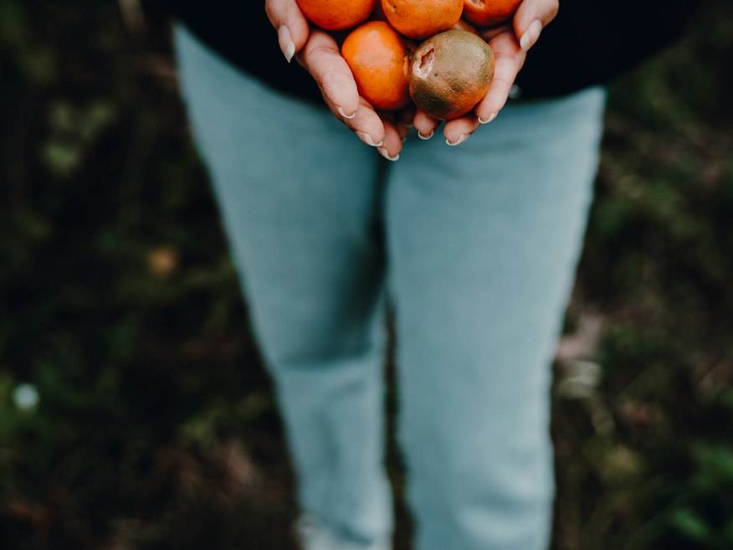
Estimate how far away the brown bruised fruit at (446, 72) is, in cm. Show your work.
Endpoints: (455, 25), (455, 119)
Physical size ≈ 5.3 cm
Size in the image = 119 - 25 = 94 px
Focal length ≈ 1470 px
Depth = focal length * physical size / size in the image = 1470 * 5.3 / 94 = 82.9 cm
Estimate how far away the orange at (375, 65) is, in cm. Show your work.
Endpoints: (362, 24), (401, 109)
Physical size ≈ 5.5 cm
Size in the image = sqrt((401 - 362)^2 + (109 - 24)^2) = 94 px
Depth = focal length * physical size / size in the image = 1470 * 5.5 / 94 = 86.0 cm
